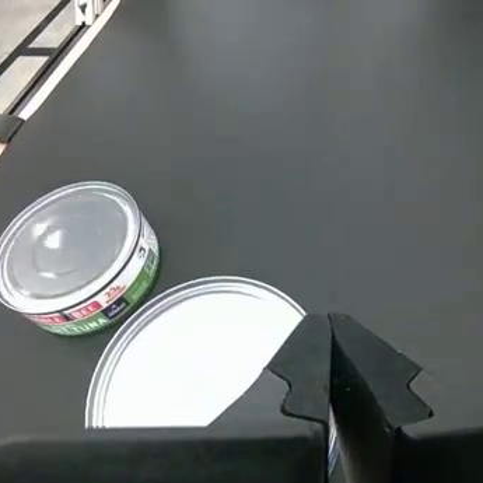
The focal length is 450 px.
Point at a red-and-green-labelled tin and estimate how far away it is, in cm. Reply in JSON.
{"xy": [76, 256], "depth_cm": 23.9}
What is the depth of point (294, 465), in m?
0.033
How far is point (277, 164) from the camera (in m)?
0.297
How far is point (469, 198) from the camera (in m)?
0.257
